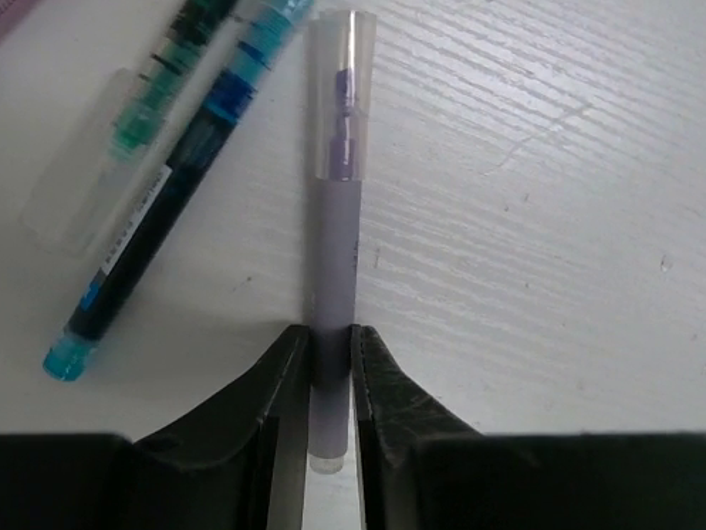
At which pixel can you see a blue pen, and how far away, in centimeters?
(164, 223), 13 centimetres

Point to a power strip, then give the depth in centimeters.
I can't answer that: there isn't a power strip in the photo.

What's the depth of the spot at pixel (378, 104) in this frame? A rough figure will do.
It's roughly 14 centimetres from the lens.

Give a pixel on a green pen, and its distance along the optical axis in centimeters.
(171, 68), 13 centimetres

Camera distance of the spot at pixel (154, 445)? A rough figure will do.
Maybe 7 centimetres.

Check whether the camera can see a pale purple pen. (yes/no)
Yes.

